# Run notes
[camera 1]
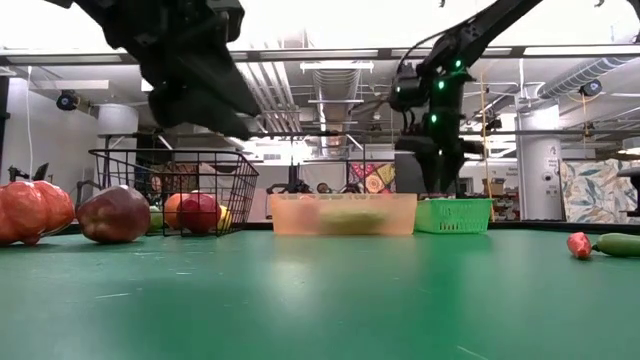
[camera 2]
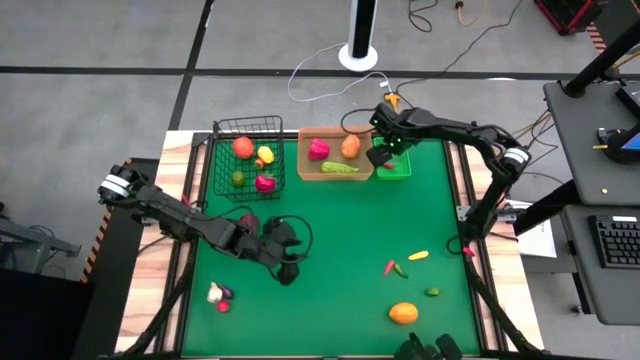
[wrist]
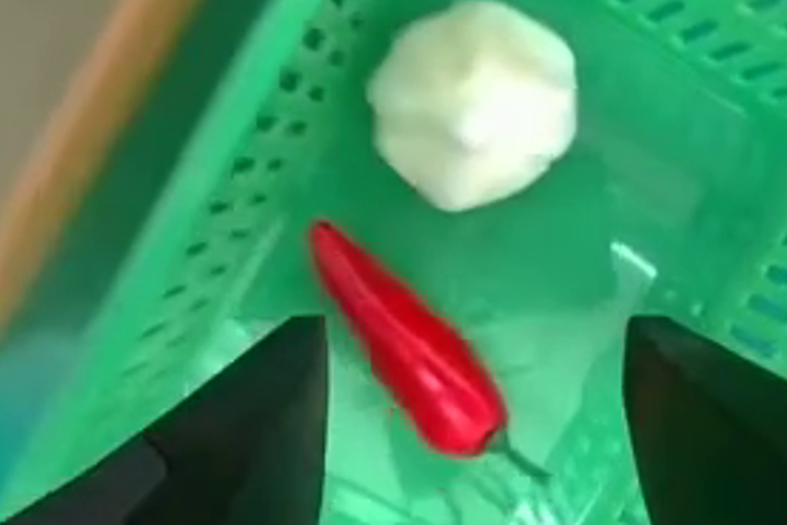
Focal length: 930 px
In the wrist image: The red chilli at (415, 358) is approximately 1.7 cm in width.
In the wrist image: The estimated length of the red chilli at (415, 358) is 5.4 cm.
